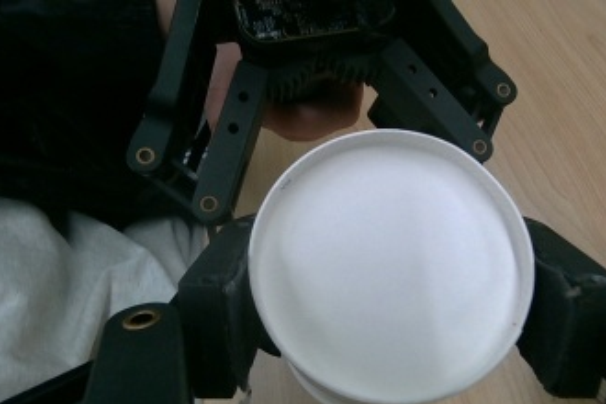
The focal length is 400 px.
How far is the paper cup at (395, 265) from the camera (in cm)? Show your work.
Real span ≈ 5.4 cm
Edges: (272, 339), (509, 197)
Apparent span = √((509 - 272)² + (339 - 197)²) = 276 px
Depth = focal length · real span / apparent span = 400 · 5.4 / 276 = 7.8 cm
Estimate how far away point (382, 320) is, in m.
0.077
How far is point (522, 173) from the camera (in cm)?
28.1
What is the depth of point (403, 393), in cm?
7.2
